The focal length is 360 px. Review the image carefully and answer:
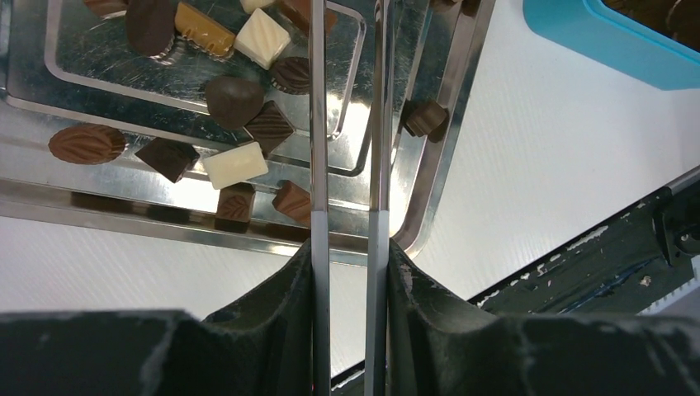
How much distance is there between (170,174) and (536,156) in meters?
0.278

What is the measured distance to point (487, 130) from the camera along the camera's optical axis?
283 mm

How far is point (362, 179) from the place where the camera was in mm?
265

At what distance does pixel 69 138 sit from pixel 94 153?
0.046ft

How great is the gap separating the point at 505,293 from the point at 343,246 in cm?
16.3

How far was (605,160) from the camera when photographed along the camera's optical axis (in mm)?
319

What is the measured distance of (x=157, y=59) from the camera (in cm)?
21.7

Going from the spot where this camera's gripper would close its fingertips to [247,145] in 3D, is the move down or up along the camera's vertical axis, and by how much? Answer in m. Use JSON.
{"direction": "up", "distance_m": 0.053}

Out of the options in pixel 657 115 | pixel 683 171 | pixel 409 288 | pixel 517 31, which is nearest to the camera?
pixel 409 288

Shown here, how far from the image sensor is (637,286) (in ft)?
1.169

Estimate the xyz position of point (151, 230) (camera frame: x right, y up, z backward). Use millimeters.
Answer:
(-131, -20, -227)

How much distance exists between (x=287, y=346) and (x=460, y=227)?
250 millimetres

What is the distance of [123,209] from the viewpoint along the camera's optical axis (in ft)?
0.743

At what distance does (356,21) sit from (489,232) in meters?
0.197

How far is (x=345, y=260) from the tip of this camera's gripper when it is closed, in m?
0.119

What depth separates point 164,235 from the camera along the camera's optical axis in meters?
0.230

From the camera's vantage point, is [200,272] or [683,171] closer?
[200,272]

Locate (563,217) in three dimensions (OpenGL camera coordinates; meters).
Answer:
(0.188, -0.016, -0.320)

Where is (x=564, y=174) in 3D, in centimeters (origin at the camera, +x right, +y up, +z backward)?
(18.3, 2.2, -31.1)

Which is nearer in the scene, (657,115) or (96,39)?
(96,39)

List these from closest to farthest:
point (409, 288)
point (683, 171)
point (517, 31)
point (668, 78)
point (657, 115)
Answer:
point (409, 288) < point (517, 31) < point (668, 78) < point (657, 115) < point (683, 171)

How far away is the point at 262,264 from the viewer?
26.1cm

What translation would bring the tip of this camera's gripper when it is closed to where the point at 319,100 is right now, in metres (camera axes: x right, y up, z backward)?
(-0.009, 0.050, 0.036)

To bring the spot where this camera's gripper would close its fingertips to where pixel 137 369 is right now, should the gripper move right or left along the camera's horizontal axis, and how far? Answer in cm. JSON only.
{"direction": "left", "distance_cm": 1.7}

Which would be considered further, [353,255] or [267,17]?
[353,255]

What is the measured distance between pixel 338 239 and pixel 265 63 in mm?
131

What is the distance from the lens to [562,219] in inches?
12.62
